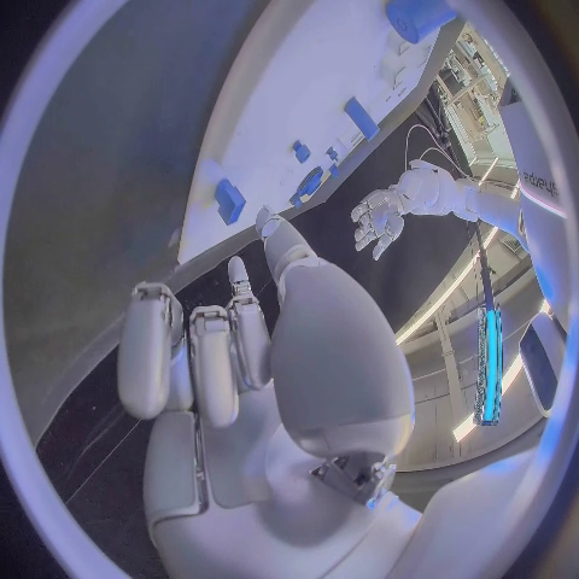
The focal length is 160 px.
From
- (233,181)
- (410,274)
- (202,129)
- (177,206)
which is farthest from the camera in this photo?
(410,274)

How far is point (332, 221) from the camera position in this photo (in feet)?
3.208

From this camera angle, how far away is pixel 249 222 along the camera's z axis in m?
0.246

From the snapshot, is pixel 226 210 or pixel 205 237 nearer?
pixel 226 210

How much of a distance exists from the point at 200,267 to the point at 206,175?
0.163m

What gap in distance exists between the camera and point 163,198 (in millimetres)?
80

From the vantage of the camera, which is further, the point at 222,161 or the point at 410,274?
the point at 410,274

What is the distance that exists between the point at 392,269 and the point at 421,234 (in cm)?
30.8

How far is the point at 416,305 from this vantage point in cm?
106.3

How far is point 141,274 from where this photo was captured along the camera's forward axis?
112mm

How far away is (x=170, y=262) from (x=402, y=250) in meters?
1.266

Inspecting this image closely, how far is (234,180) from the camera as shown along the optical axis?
0.124 m

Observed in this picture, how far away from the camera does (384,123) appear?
0.998ft

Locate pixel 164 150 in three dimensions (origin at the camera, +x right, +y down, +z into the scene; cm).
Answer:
(-6.0, -5.6, 5.7)

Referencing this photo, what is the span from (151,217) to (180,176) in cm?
3.0

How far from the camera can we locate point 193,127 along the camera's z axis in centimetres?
6.0

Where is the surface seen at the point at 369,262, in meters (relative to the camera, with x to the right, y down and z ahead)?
(0.595, -0.149, 1.029)

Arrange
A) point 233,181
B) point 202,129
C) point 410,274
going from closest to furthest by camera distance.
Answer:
point 202,129 → point 233,181 → point 410,274

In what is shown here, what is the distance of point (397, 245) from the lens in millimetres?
949

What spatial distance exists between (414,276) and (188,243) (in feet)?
4.524

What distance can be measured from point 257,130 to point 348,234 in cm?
103.9

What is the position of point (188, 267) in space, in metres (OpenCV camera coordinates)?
(-0.126, -0.023, 0.193)

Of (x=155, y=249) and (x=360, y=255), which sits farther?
(x=360, y=255)
